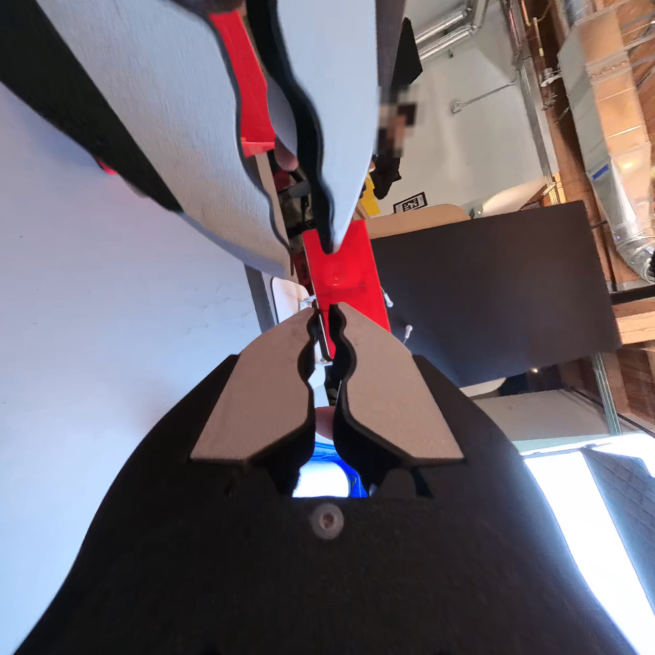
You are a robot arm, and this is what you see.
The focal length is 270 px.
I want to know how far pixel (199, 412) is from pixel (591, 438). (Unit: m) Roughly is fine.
5.37 metres

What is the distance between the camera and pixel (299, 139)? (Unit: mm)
92 millimetres

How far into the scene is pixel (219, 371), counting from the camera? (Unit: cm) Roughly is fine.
9 centimetres

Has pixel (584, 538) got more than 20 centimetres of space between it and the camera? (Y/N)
Y

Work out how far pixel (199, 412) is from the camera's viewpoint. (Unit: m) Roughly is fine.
0.07 metres

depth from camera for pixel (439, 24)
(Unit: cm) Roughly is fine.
386 centimetres

